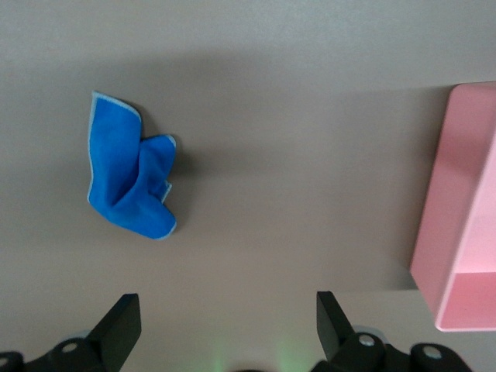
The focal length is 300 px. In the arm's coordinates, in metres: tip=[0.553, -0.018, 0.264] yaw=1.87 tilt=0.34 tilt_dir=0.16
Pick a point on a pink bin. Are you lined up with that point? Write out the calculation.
Pink bin: at (453, 263)
Going straight down, the gripper lands at: (248, 145)
Error right in the picture ≈ 0.251 m
Error up in the picture ≈ -0.118 m
Picture right, in the arm's axes = (cos(yaw), sin(yaw)) = (cos(1.87), sin(1.87)) = (-0.295, 0.956)
Picture up, in the arm's axes = (-sin(yaw), cos(yaw)) = (-0.956, -0.295)
Move = error right × picture right + error up × picture up = 0.251 × (-0.295, 0.956) + (-0.118) × (-0.956, -0.295) = (0.039, 0.275) m
New position = tip + move = (0.553, -0.018) + (0.039, 0.275) = (0.592, 0.257) m
Distance to move = √(0.039² + 0.275²) = 0.278 m
Lined up (within 0.02 m)? 0.278 ≥ 0.02, so no
